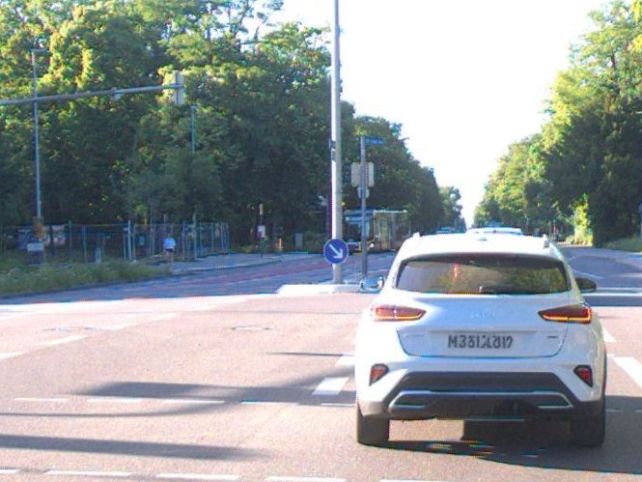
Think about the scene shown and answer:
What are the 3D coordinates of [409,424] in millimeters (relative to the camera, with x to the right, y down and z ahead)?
(620, 1222, 10908)

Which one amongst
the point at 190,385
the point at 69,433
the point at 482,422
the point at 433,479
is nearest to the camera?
the point at 433,479

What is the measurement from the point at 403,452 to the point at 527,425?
994 millimetres

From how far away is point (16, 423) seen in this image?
1282cm

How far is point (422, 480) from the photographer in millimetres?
9772

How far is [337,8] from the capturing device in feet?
124

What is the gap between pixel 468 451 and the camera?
10968mm

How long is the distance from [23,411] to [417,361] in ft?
14.8

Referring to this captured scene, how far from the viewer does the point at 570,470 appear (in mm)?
10238

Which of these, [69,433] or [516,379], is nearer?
[516,379]

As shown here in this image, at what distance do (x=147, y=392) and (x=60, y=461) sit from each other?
4.25 meters

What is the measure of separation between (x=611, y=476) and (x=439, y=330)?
4.76 ft

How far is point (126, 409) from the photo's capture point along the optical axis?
13.7 m

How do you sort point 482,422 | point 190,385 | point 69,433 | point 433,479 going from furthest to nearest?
point 190,385, point 69,433, point 482,422, point 433,479

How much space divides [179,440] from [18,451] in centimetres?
113

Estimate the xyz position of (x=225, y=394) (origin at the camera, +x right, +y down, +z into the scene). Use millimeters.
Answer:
(-876, 1360, 14774)

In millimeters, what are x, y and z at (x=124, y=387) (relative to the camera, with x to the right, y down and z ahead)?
(-1885, 1355, 15520)

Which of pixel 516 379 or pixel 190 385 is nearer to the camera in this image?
pixel 516 379

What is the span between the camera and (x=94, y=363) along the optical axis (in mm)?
18244

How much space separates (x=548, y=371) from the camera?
10286 millimetres

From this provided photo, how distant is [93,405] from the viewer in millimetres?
14044

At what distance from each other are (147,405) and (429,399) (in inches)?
169

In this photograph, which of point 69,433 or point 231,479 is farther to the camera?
point 69,433
